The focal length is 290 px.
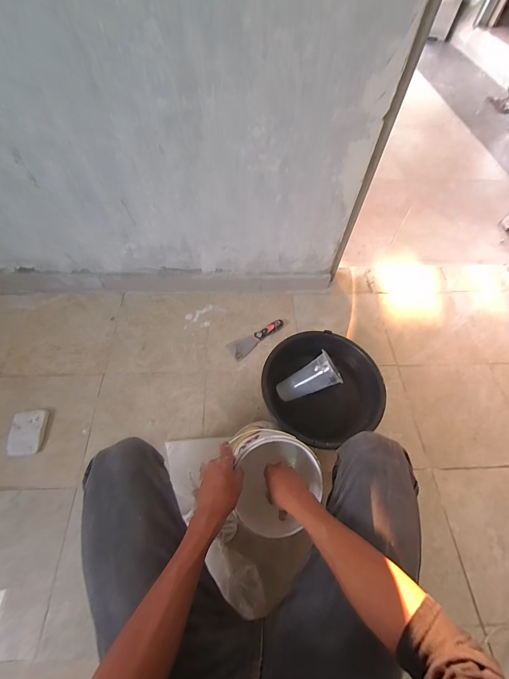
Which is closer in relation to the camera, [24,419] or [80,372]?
[24,419]

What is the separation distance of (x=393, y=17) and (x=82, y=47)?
522mm

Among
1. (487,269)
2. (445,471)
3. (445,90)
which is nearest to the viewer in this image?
(445,471)

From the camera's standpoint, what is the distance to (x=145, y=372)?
2.757 ft

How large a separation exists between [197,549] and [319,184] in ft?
2.545

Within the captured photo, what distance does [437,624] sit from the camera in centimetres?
30.8

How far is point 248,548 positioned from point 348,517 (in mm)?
323

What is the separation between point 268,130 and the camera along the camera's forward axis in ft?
1.988

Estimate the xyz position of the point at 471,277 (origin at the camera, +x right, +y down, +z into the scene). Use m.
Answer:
(0.802, -0.230, 1.064)

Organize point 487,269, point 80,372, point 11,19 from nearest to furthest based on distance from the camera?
point 11,19 < point 80,372 < point 487,269

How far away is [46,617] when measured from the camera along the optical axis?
57.9 centimetres

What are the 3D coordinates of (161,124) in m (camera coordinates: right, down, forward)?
(-0.188, -0.436, 0.583)

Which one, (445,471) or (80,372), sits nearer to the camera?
(445,471)

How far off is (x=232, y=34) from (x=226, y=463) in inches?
28.64

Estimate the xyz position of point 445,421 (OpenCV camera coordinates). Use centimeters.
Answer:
(52.9, 22.8, 79.7)

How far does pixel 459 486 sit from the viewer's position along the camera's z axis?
708 mm

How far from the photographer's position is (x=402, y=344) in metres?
0.916

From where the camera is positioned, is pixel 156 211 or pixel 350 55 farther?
pixel 156 211

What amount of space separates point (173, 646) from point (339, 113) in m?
0.903

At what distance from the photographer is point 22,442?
0.708 m

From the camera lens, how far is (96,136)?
23.27 inches

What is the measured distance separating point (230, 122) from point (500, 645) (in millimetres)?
1179

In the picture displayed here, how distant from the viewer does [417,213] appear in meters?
1.304
